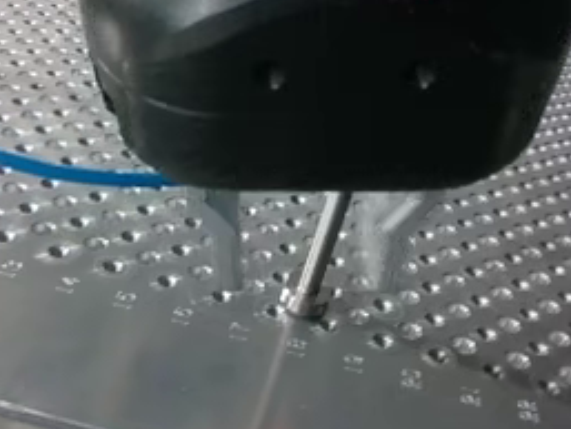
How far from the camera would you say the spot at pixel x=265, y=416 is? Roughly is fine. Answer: 8 inches
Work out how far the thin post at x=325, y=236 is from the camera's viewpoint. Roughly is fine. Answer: 9 inches
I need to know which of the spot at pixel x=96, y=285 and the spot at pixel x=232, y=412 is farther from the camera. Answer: The spot at pixel x=96, y=285
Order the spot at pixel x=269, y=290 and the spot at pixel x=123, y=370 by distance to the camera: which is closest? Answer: The spot at pixel x=123, y=370
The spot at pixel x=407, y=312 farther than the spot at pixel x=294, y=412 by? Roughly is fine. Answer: 2 inches
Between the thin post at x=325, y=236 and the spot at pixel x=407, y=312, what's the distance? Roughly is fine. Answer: 2 inches
